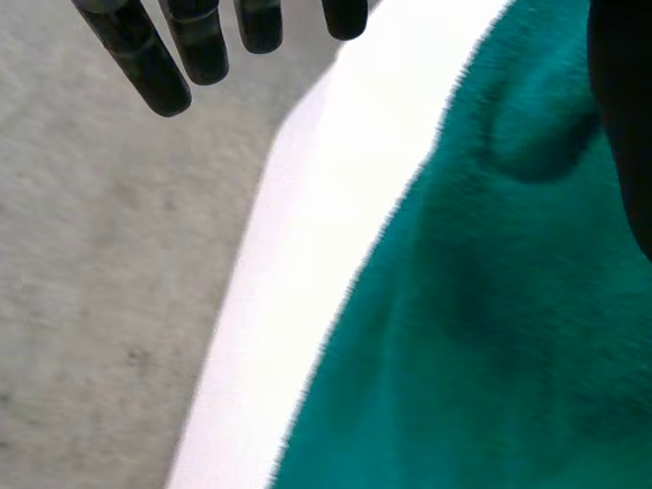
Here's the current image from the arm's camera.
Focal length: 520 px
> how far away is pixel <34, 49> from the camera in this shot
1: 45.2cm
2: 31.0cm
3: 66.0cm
3
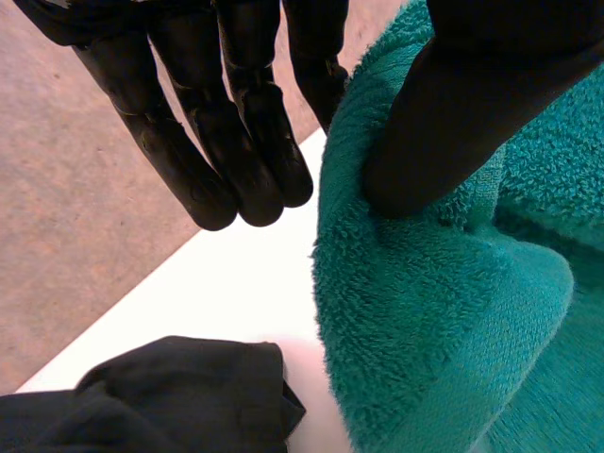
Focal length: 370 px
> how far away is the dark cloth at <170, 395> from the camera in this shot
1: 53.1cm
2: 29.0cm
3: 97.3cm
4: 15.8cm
2
